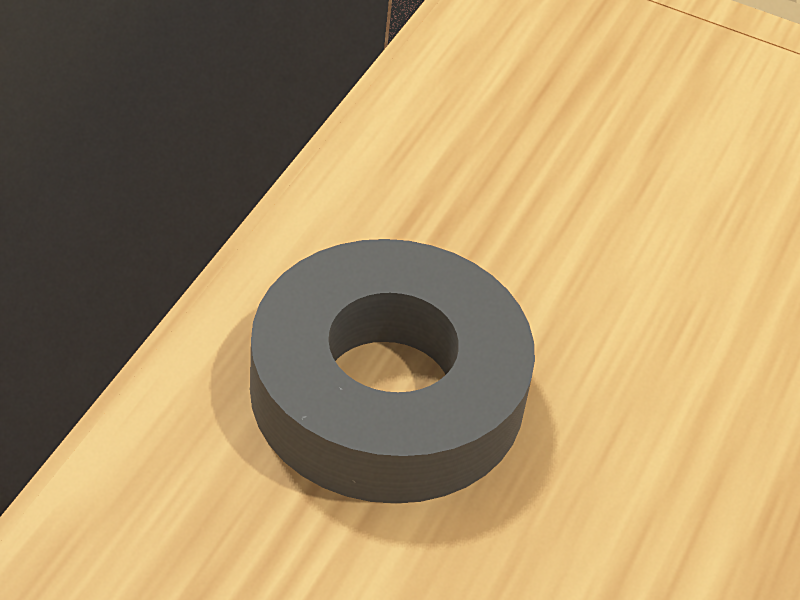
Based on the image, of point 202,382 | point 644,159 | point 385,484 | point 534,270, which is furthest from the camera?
point 644,159

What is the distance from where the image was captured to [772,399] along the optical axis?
1.373 feet

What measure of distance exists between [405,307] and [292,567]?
75mm

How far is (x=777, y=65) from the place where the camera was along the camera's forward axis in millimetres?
511

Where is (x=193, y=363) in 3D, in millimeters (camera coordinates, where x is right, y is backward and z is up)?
(-52, -410, -16)

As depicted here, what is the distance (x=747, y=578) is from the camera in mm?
381

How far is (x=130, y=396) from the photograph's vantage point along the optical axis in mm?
402

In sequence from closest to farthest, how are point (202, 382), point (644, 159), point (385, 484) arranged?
point (385, 484)
point (202, 382)
point (644, 159)

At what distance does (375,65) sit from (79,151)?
0.48 m

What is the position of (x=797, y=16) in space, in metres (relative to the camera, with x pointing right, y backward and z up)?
(0.261, -1.062, 0.186)

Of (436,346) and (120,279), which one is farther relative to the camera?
(120,279)

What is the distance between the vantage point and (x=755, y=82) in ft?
1.66

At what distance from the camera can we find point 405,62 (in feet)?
1.63

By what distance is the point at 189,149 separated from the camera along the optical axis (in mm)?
1108

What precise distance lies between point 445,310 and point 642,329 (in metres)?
0.06

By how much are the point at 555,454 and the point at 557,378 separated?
0.081ft

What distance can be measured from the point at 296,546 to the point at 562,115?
174 millimetres

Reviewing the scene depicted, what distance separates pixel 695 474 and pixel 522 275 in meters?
0.08

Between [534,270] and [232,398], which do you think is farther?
[534,270]

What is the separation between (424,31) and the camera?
508mm

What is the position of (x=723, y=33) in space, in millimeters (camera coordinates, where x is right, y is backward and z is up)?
(104, -520, 86)

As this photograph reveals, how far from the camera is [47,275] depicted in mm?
951
